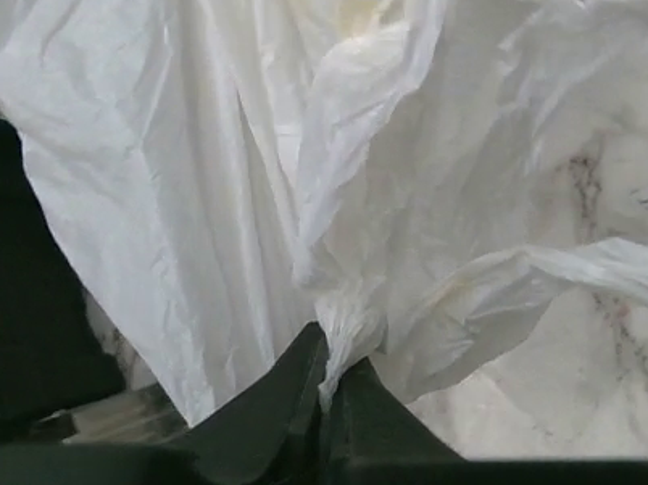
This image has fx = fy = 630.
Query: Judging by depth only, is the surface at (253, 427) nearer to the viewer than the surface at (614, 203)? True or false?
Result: true
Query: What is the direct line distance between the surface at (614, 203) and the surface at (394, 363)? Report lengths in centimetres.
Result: ~18 centimetres
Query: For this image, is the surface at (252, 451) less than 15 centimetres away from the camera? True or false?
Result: true
